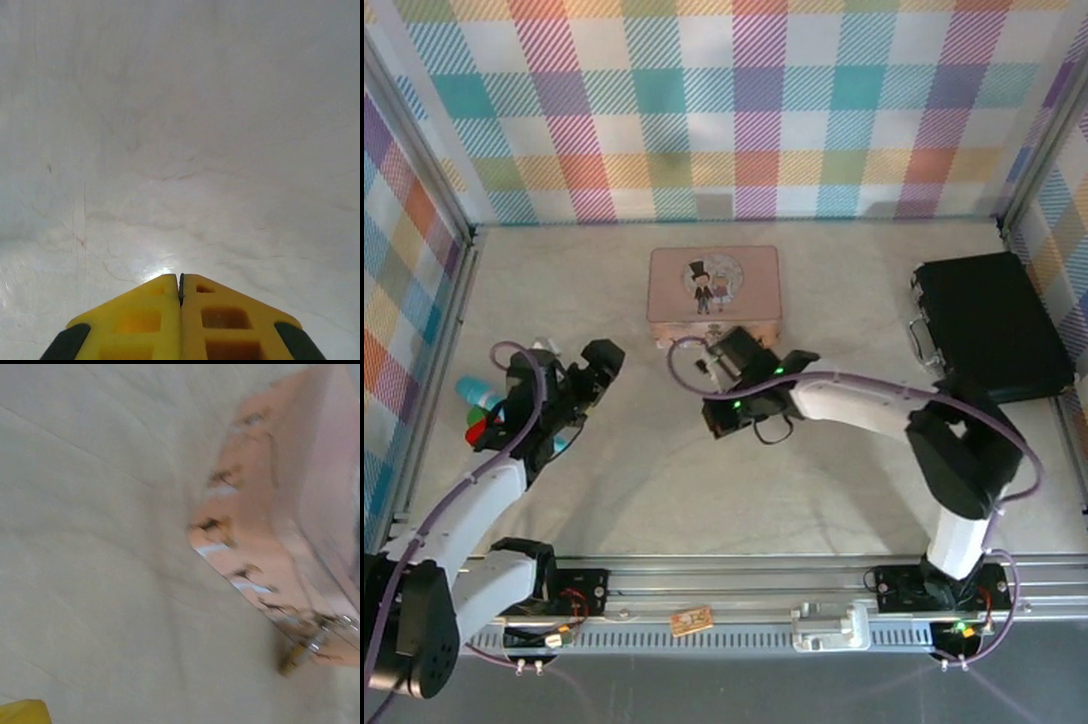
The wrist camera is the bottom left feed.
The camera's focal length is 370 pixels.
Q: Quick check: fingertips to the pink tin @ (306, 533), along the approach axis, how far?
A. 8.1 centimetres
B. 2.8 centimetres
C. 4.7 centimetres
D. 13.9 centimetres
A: D. 13.9 centimetres
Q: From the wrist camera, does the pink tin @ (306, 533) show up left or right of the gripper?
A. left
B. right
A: B. right
